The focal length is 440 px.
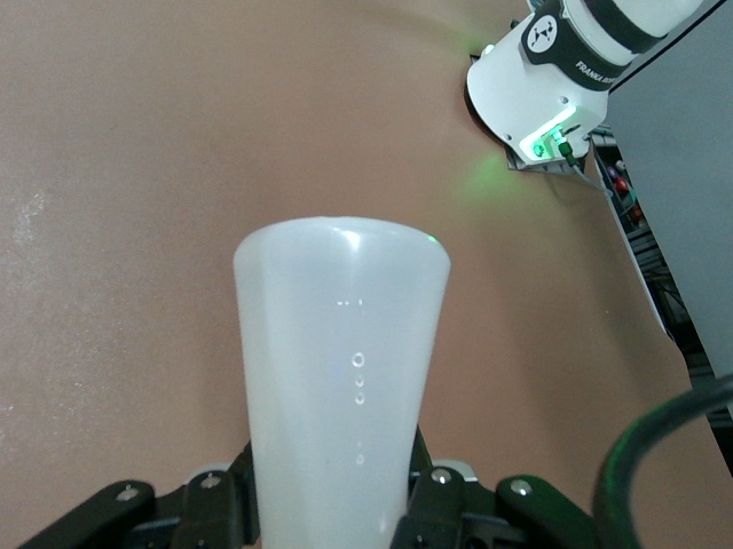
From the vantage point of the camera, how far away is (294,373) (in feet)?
0.43

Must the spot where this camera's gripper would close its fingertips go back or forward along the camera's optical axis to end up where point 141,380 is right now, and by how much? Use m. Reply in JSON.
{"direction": "forward", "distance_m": 0.129}

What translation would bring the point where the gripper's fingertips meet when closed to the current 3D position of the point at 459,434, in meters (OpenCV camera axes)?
(0.091, 0.081, 0.230)

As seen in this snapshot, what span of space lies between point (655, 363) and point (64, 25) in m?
0.73

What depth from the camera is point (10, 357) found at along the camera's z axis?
0.866ft

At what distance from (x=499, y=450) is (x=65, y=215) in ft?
1.32

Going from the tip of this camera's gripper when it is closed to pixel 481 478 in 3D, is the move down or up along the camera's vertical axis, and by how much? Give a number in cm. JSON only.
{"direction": "down", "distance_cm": 11.7}

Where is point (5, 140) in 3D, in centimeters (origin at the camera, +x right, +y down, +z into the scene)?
(-25.1, -9.4, 30.3)

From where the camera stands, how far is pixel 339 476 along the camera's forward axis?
0.12 meters

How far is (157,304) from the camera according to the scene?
1.026 feet

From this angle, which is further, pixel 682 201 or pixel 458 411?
pixel 682 201

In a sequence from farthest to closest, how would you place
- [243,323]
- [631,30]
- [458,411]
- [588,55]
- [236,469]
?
[588,55] → [631,30] → [458,411] → [243,323] → [236,469]

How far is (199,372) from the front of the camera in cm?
31.1

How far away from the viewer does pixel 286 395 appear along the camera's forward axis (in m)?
0.13

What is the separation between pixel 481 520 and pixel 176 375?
0.25 metres

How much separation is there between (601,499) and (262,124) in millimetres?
385

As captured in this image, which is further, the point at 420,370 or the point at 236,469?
the point at 420,370

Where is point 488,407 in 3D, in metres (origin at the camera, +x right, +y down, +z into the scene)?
(0.113, 0.125, 0.419)

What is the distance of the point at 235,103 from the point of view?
15.82 inches

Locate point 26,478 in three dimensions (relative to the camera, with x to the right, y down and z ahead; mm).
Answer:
(-194, 115, 249)

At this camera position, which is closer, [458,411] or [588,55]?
[458,411]

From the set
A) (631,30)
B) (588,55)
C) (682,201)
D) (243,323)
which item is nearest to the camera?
(243,323)

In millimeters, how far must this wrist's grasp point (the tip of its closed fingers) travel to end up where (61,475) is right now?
201

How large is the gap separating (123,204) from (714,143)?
1245 millimetres

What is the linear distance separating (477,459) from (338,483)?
307 mm

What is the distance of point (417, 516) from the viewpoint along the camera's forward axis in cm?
9.4

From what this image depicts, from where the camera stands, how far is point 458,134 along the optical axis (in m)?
0.54
